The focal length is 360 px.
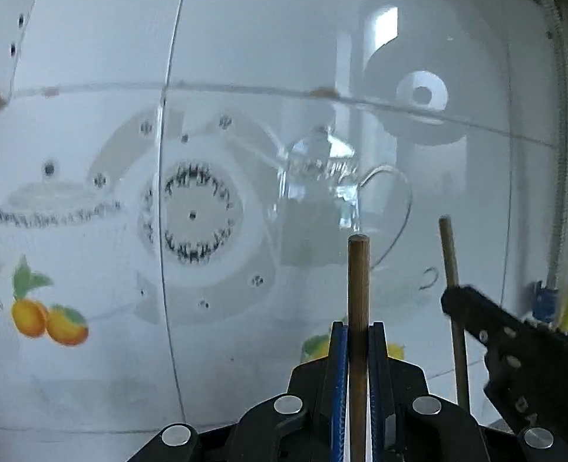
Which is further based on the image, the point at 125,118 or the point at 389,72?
the point at 389,72

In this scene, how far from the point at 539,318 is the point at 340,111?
31.4 centimetres

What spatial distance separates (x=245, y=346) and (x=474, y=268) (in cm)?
22.7

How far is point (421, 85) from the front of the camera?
0.278 m

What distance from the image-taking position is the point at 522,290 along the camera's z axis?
13.56 inches

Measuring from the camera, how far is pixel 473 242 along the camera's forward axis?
31.3 centimetres

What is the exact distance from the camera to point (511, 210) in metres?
0.325

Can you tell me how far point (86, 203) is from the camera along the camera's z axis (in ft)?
0.713

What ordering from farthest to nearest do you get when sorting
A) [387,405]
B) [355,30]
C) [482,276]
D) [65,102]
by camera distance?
[482,276], [355,30], [65,102], [387,405]

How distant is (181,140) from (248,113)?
0.050 meters

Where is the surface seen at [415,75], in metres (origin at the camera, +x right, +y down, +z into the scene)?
(0.107, -0.134, 0.276)

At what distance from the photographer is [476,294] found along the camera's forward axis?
0.178 meters

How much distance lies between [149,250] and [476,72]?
32.8cm

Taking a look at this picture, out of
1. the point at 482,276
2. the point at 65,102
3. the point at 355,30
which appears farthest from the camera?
the point at 482,276

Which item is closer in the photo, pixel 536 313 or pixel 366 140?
pixel 366 140

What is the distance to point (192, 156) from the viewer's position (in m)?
0.235

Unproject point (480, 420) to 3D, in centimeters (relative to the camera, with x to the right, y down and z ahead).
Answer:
(22.8, 23.4, 35.0)

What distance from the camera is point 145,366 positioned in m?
0.238

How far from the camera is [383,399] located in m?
0.077

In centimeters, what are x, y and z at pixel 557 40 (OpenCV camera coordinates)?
(26.0, -19.9, 25.0)

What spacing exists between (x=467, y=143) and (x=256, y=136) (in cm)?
19.6

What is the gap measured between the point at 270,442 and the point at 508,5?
1.517 feet

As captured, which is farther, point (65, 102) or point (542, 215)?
point (542, 215)
